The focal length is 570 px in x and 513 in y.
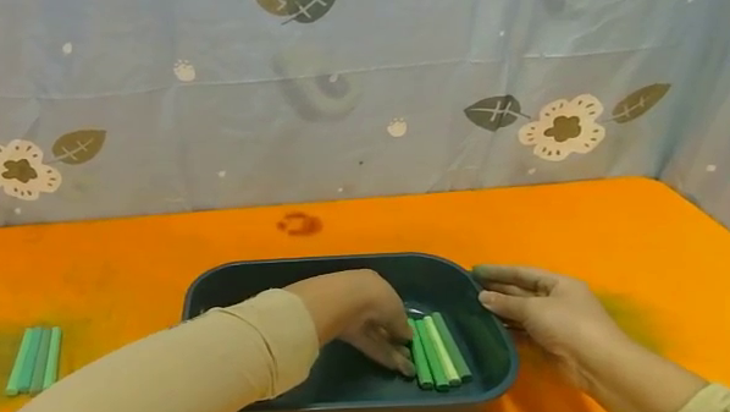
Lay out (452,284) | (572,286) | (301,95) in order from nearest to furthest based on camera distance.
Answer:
(572,286)
(452,284)
(301,95)

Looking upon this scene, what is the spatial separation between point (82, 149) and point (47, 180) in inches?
2.54

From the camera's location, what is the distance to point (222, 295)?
0.496 meters

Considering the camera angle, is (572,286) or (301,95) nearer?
(572,286)

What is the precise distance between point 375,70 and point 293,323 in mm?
353

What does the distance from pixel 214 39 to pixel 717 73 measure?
1.720 ft

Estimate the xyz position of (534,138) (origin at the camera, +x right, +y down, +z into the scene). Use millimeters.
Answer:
(187, -87, 709)

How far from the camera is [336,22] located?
0.559 meters

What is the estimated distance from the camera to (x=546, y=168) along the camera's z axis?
29.28 inches

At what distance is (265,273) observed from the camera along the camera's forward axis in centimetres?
50.4

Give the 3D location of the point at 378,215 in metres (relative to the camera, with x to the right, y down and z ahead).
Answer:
(0.013, 0.012, 0.685)

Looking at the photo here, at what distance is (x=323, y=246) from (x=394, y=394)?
8.01 inches

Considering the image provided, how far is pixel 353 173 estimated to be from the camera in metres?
0.689

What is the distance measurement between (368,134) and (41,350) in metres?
0.418

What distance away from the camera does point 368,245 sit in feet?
2.055

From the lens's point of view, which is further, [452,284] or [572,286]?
[452,284]

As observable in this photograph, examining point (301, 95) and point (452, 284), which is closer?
point (452, 284)

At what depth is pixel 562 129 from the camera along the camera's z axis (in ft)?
2.323

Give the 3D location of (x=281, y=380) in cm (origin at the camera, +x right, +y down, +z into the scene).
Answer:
(-4.9, 11.5, 34.2)

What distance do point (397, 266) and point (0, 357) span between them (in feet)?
1.218

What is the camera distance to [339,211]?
2.259ft

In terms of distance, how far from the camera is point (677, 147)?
2.461 feet

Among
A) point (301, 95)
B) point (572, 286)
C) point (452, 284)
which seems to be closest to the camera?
point (572, 286)
